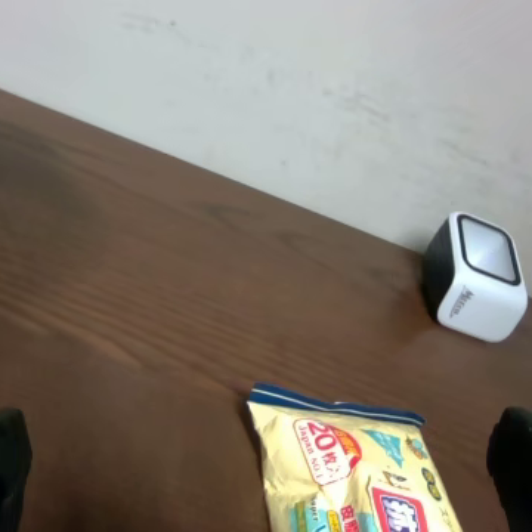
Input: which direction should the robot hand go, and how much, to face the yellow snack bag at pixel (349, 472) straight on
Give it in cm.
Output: right by 5.3 cm and down by 14.2 cm
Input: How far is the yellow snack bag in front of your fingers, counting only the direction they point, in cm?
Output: about 11.3 cm
